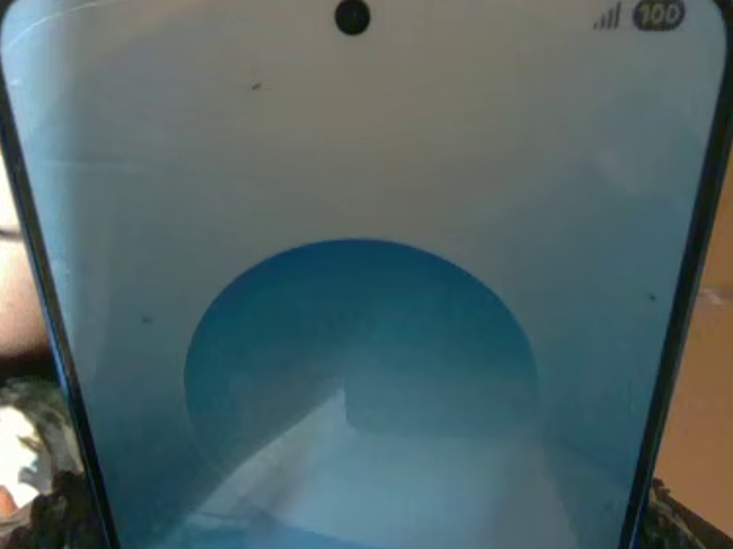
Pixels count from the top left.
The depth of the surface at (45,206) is 2.8 in.
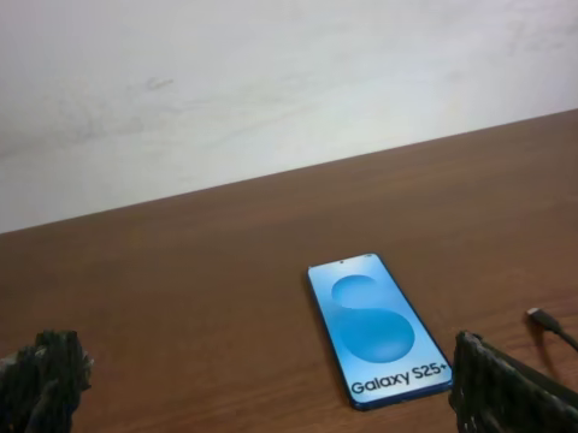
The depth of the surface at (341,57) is 22.7 in.
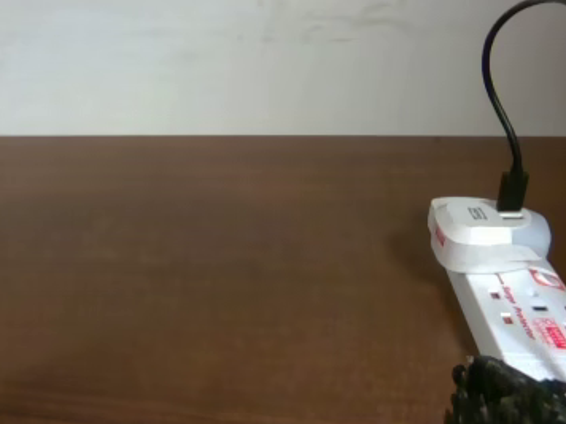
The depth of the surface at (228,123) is 24.5 in.
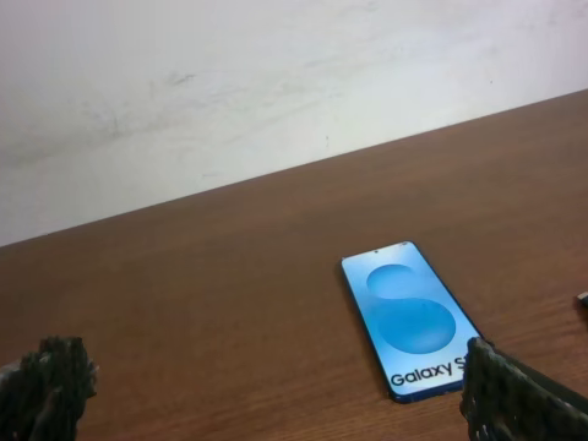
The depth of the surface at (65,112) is 21.5 in.
